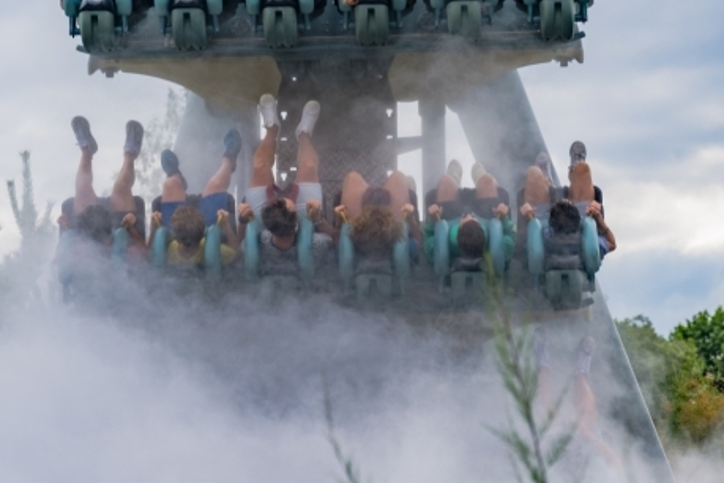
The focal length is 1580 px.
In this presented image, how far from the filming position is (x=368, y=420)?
45.6 ft

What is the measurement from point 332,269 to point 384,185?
0.81 m

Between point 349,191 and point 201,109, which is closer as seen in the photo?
point 349,191

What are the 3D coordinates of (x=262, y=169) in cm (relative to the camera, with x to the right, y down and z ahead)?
(-84, -61, 1334)

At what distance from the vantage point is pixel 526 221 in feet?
42.1

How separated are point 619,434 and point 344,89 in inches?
159

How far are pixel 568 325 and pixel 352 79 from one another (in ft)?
9.70

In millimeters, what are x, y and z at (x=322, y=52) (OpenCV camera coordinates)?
(-335, -1602, 13428)

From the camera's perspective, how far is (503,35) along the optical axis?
13.1 m

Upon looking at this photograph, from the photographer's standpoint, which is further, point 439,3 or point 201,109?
point 201,109

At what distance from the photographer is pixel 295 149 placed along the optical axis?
47.2 ft

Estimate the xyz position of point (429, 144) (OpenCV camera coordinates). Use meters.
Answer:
(0.64, -0.92, 15.06)

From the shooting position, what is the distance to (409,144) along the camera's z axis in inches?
593

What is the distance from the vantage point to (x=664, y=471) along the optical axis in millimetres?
14298

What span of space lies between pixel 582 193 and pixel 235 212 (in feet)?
9.66

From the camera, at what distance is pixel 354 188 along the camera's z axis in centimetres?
1309

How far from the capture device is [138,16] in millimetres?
13074

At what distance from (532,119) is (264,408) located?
373cm

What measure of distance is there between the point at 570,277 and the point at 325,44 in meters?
2.80

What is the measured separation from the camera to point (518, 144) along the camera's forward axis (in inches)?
582
